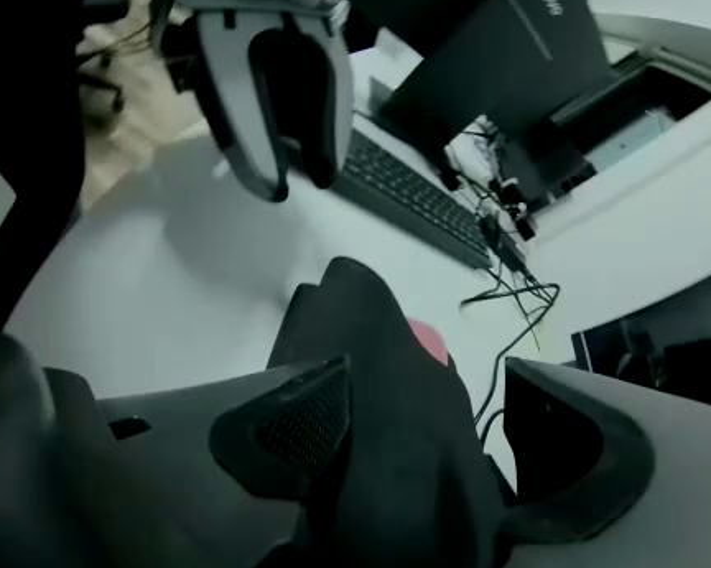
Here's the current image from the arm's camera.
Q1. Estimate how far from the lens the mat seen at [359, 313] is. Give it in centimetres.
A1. 22.2

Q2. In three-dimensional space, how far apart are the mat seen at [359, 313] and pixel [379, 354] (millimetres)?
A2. 40

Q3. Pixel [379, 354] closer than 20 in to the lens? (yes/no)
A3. yes

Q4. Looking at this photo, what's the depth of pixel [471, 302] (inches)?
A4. 13.0

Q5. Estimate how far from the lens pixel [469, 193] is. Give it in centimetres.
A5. 45.0

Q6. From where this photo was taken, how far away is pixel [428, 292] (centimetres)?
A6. 29.4

